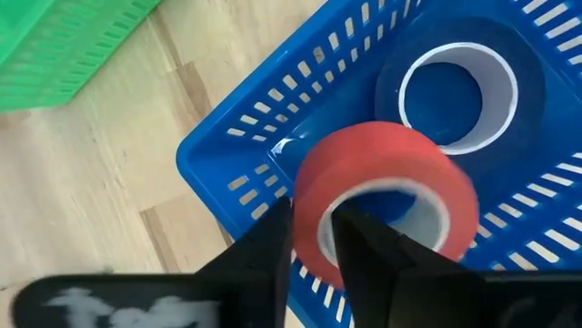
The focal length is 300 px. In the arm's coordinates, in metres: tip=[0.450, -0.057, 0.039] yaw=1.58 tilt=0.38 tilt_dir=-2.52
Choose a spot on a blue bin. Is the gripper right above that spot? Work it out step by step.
Blue bin: at (287, 117)
Spot straight below the gripper: (318, 214)
Error right in the picture ≈ -0.018 m
Error up in the picture ≈ 0.038 m
Picture right, in the arm's axes = (cos(yaw), sin(yaw)) = (cos(1.58), sin(1.58)) = (-0.009, 1.000)
Picture up, in the arm's axes = (-sin(yaw), cos(yaw)) = (-1.000, -0.009)
Move = error right × picture right + error up × picture up = -0.018 × (-0.009, 1.000) + 0.038 × (-1.000, -0.009) = (-0.038, -0.018) m
New position = tip + move = (0.450, -0.057) + (-0.038, -0.018) = (0.412, -0.075) m
Distance to move = √((-0.038)² + (-0.018)²) = 0.042 m
Lined up (within 0.02 m)? 0.042 ≥ 0.02, so no
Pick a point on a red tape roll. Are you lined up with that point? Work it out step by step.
Red tape roll: at (375, 156)
Spot straight below the gripper: (318, 214)
Error right in the picture ≈ 0.019 m
Error up in the picture ≈ 0.022 m
Picture right, in the arm's axes = (cos(yaw), sin(yaw)) = (cos(1.58), sin(1.58)) = (-0.009, 1.000)
Picture up, in the arm's axes = (-sin(yaw), cos(yaw)) = (-1.000, -0.009)
Move = error right × picture right + error up × picture up = 0.019 × (-0.009, 1.000) + 0.022 × (-1.000, -0.009) = (-0.022, 0.019) m
New position = tip + move = (0.450, -0.057) + (-0.022, 0.019) = (0.428, -0.038) m
Distance to move = √((-0.022)² + 0.019²) = 0.029 m
Lined up (within 0.02 m)? 0.029 ≥ 0.02, so no
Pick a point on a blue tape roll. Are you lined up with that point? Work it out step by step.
Blue tape roll: at (474, 42)
Spot straight below the gripper: (318, 214)
Error right in the picture ≈ 0.061 m
Error up in the picture ≈ 0.066 m
Picture right, in the arm's axes = (cos(yaw), sin(yaw)) = (cos(1.58), sin(1.58)) = (-0.009, 1.000)
Picture up, in the arm's axes = (-sin(yaw), cos(yaw)) = (-1.000, -0.009)
Move = error right × picture right + error up × picture up = 0.061 × (-0.009, 1.000) + 0.066 × (-1.000, -0.009) = (-0.067, 0.060) m
New position = tip + move = (0.450, -0.057) + (-0.067, 0.060) = (0.383, 0.003) m
Distance to move = √((-0.067)² + 0.060²) = 0.090 m
Lined up (within 0.02 m)? 0.090 ≥ 0.02, so no
